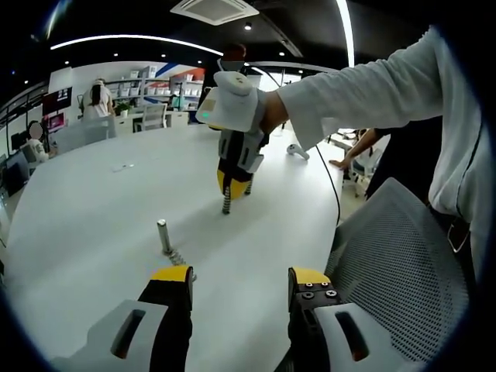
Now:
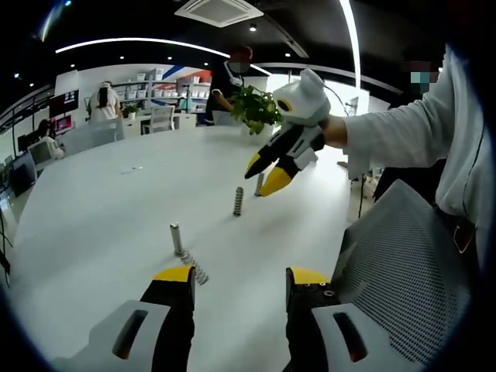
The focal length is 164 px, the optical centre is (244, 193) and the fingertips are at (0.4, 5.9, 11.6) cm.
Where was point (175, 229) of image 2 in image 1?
[163, 226]
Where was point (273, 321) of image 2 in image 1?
[272, 319]
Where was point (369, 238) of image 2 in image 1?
[361, 236]
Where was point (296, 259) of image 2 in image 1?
[288, 258]
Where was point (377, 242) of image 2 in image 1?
[369, 240]
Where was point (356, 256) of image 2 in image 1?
[348, 255]
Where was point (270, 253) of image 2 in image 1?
[260, 252]
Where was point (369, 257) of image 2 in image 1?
[361, 256]
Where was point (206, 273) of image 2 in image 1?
[194, 272]
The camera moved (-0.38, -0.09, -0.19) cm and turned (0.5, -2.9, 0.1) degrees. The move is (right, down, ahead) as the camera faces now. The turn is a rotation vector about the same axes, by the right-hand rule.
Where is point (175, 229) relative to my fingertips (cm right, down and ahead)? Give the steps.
Same point in image 1: (163, 226)
Lens distortion: small
Corrected for the turn = (163, 226) rotated by (-0.5, 2.9, -0.1) degrees = (173, 227)
Parallax in x = 173 − 175 = -2 px, too small to triangulate
Estimated depth ≈ 19.0 cm
Right of the camera ≈ -8.7 cm
Down from the camera ≈ 4.5 cm
From the fingertips = (right, down, depth) − fingertips = (-8.7, 4.5, 19.0) − (0.4, 5.9, 11.6) = (-9.1, -1.4, 7.4) cm
Between the fingers? no
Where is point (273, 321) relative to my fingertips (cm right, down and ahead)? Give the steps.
Same point in image 1: (272, 319)
Lens distortion: too large to triangulate
Estimated depth ≈ 14.6 cm
Right of the camera ≈ 3.4 cm
Down from the camera ≈ 14.9 cm
From the fingertips = (right, down, depth) − fingertips = (3.4, 14.9, 14.6) − (0.4, 5.9, 11.6) = (3.0, 9.0, 3.0) cm
Between the fingers? no
